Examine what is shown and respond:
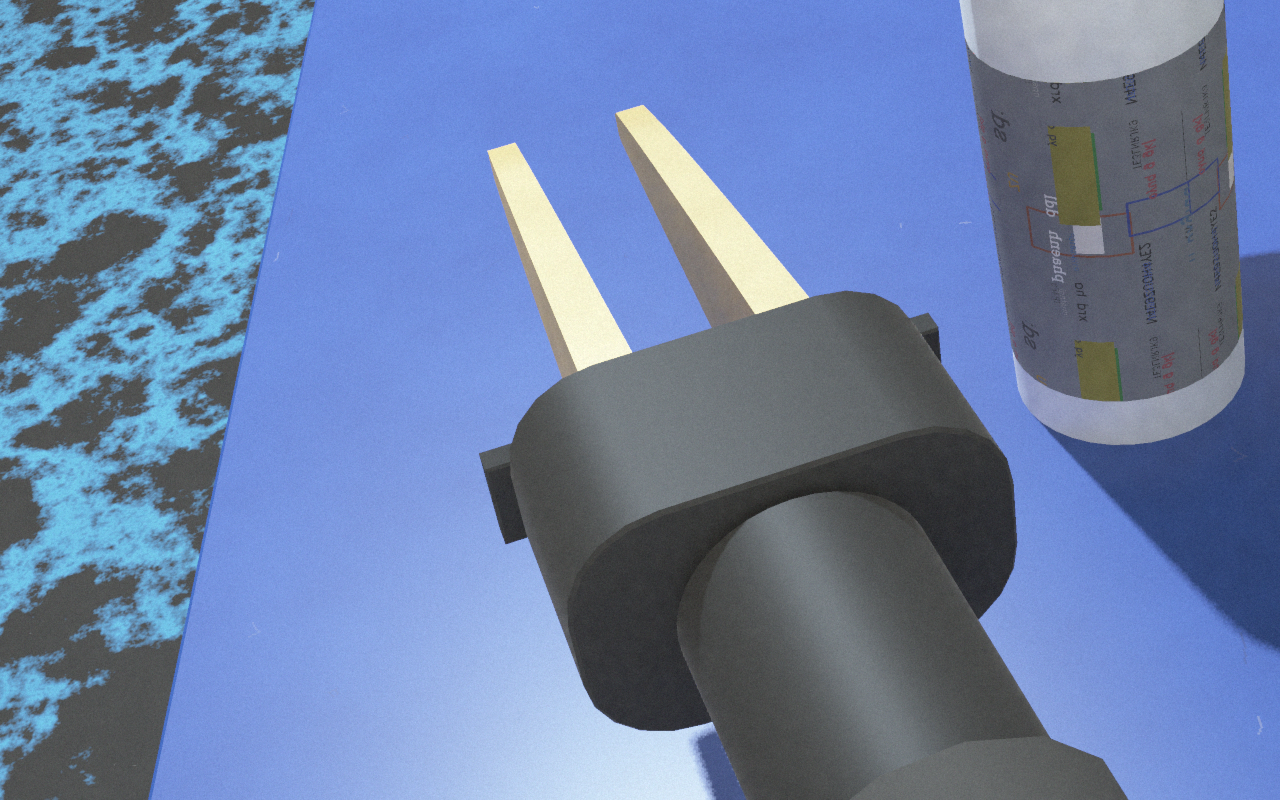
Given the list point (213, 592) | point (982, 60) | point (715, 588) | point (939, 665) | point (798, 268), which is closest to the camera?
point (939, 665)

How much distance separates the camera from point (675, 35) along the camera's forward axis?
29.10 inches

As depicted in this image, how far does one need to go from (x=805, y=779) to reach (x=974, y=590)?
7.8 centimetres

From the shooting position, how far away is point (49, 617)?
5.492 ft

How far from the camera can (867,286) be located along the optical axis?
60.6cm

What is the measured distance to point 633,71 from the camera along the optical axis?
0.727 metres

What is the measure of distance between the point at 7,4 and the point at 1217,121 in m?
2.320

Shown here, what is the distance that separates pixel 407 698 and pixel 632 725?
169mm

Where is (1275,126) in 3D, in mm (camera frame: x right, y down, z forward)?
(189, -81, 618)

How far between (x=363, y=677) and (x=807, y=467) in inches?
8.80

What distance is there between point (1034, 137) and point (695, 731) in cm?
16.0

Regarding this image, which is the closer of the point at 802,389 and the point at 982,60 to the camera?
the point at 802,389

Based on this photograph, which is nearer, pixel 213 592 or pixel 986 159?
pixel 986 159

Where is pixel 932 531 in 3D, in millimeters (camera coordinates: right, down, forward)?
(50, 23, 357)

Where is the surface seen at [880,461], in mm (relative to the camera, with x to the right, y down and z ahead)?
(40, 10, 344)

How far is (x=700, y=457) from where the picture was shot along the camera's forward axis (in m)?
0.346

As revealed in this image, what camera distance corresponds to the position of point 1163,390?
0.520 m

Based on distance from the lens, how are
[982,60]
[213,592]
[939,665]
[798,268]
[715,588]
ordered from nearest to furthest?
[939,665] < [715,588] < [982,60] < [213,592] < [798,268]

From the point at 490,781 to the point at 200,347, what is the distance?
57.90 inches

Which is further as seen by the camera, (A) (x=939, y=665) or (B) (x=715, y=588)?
(B) (x=715, y=588)

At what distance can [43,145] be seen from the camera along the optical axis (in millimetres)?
2275

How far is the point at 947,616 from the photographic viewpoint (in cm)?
32.1

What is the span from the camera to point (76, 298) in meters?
2.025
